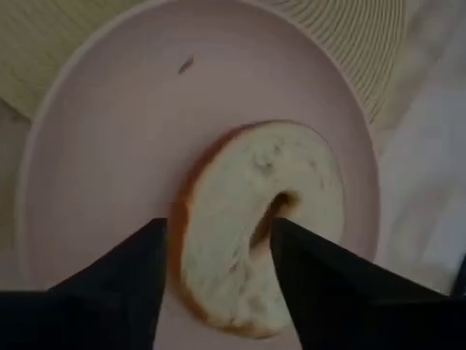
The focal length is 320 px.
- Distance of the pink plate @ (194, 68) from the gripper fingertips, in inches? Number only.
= 3.6
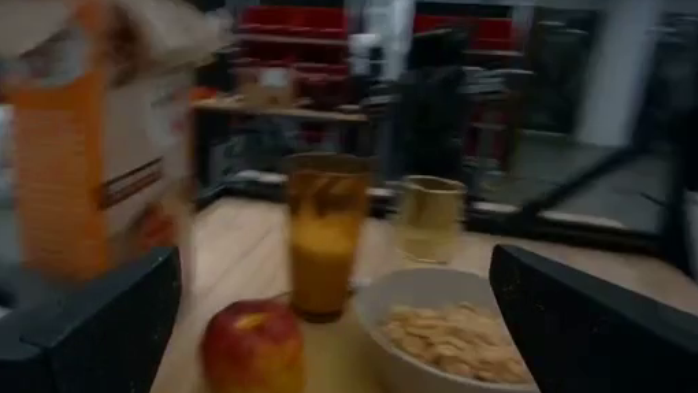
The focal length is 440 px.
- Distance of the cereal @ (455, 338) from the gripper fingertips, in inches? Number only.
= 10.6
